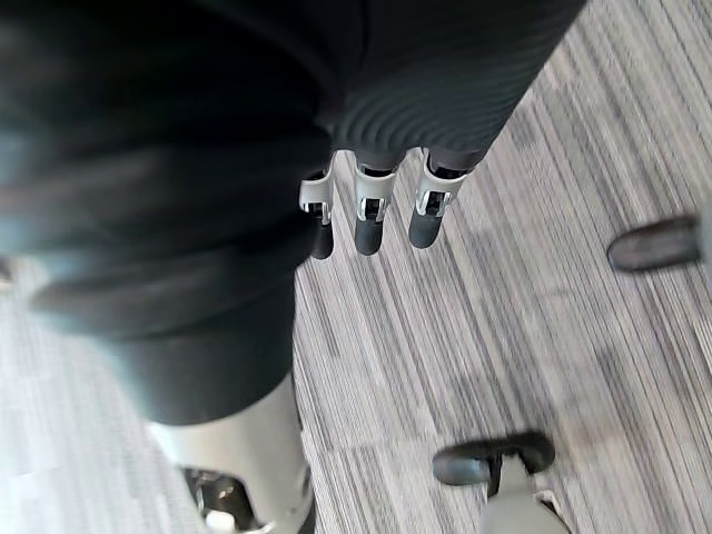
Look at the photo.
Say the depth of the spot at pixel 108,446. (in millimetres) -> About 977mm.
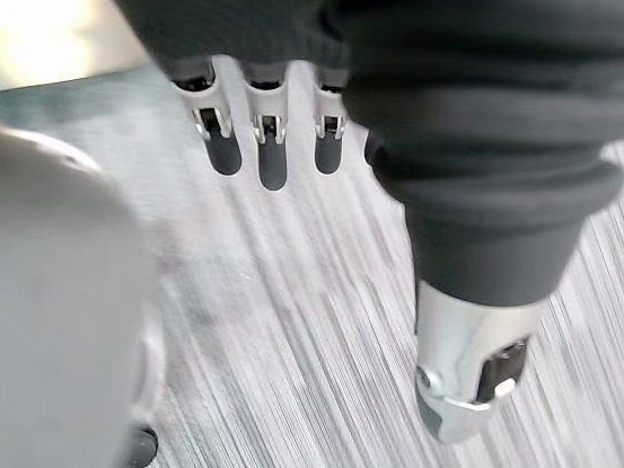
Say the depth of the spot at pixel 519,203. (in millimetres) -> About 60mm.
